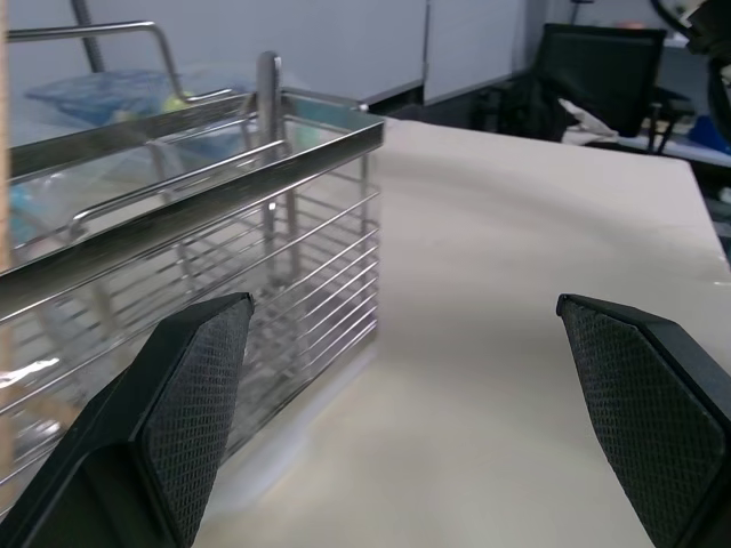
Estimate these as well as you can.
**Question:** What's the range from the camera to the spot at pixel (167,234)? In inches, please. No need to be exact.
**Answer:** 5

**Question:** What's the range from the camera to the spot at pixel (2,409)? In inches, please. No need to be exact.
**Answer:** 5

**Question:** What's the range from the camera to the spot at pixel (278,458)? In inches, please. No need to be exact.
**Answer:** 9

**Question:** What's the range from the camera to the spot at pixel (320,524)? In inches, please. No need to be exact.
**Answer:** 8

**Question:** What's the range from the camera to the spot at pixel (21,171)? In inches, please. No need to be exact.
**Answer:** 6

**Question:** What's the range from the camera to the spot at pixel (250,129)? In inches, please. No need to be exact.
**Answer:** 9

